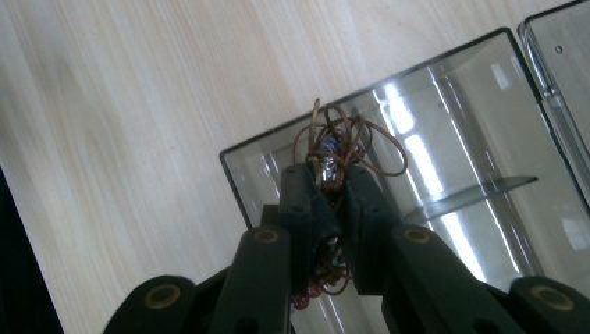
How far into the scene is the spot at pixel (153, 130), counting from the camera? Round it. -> Depth: 7in.
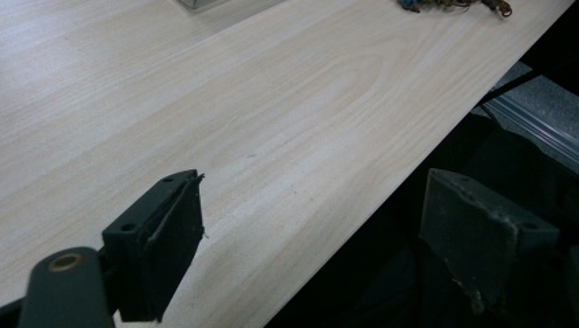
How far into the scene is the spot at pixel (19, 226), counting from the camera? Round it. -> Depth: 5in.
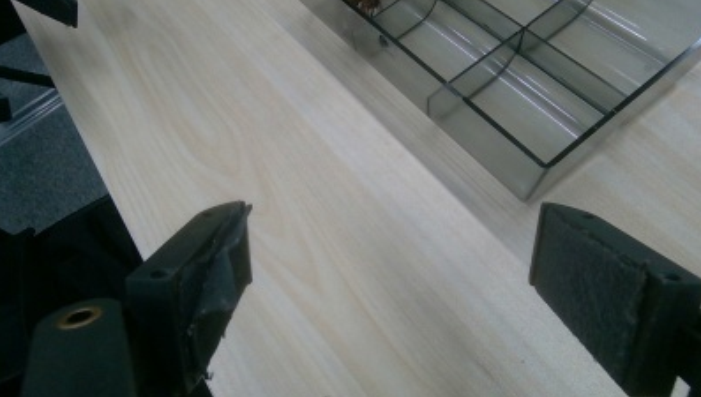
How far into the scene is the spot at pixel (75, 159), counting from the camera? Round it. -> Depth: 41in.
